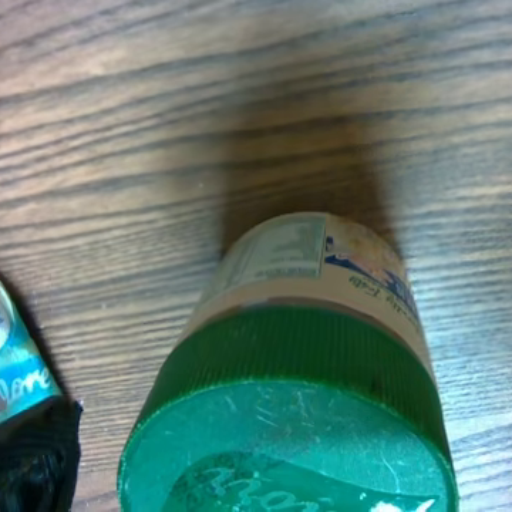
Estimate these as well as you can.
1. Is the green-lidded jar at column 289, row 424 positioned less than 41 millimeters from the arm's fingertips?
yes
